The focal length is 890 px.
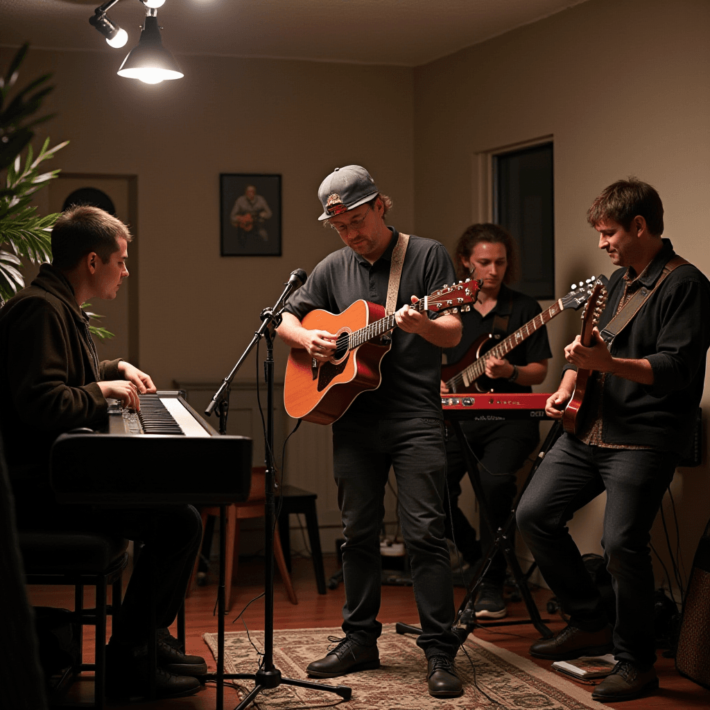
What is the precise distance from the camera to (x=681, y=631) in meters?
2.96

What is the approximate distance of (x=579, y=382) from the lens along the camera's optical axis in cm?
293

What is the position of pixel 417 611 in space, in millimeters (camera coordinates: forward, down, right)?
(4043, 1161, 280)

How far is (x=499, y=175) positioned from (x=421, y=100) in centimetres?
88

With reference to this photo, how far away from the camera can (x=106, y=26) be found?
380 cm

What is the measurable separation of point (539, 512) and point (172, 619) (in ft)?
4.04

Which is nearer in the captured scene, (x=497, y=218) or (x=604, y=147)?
(x=604, y=147)

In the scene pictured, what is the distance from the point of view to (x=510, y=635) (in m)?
3.57

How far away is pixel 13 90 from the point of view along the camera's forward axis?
4918mm

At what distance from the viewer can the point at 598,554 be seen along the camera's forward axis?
160 inches

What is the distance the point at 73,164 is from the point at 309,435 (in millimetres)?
2144

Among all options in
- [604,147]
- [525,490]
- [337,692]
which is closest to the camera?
[337,692]

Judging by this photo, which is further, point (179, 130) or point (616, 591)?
point (179, 130)

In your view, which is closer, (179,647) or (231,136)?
(179,647)

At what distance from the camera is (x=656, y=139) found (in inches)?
153

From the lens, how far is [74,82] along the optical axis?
17.2 ft

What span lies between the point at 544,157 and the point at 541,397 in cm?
184

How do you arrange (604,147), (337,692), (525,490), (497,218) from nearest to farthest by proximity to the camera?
(337,692)
(525,490)
(604,147)
(497,218)

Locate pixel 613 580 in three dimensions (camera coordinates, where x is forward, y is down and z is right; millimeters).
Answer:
(2846, 718, 822)

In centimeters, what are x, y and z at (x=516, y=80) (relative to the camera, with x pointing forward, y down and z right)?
(478, -146, 86)

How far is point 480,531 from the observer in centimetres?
432

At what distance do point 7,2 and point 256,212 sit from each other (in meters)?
1.78

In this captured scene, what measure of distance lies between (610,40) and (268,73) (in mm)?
2209
